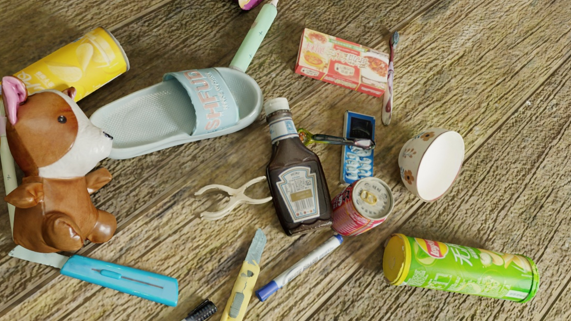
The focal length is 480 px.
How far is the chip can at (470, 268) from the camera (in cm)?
68.7
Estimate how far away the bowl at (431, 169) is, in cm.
73.0
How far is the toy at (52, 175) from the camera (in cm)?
55.4
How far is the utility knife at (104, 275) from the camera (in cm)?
58.6
